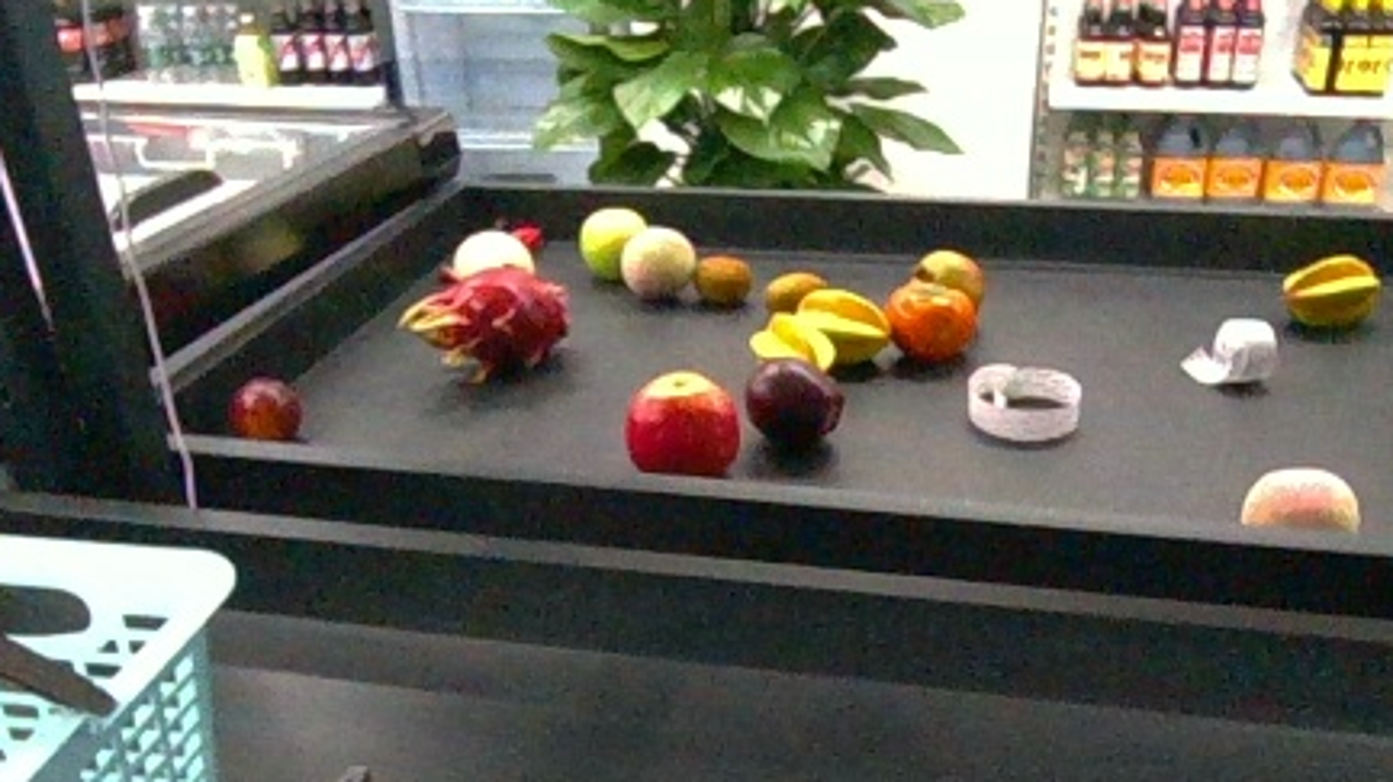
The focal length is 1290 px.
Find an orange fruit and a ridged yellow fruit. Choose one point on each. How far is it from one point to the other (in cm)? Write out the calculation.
Orange fruit: pixel (931, 320), depth ≈ 126.8 cm
Ridged yellow fruit: pixel (1333, 291), depth ≈ 130.0 cm
Offset in the image plane ≈ 41.6 cm
Depth offset = 130.0 - 126.8 = 3.2 cm
Distance = sqrt(offset in the image plane^2 + depth offset^2) = sqrt(41.6^2 + 3.2^2) = 41.7 cm
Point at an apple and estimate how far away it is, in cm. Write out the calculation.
Pixel: (683, 426)
Opposite edges: (625, 423), (738, 423)
Size in the image = 738 - 625 = 113 px
Physical size ≈ 9.5 cm
Distance = focal length * physical size / size in the image = 1290 * 9.5 / 113 = 108.5 cm
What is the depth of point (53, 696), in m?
0.49
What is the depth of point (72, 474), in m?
0.95
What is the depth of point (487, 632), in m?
0.89
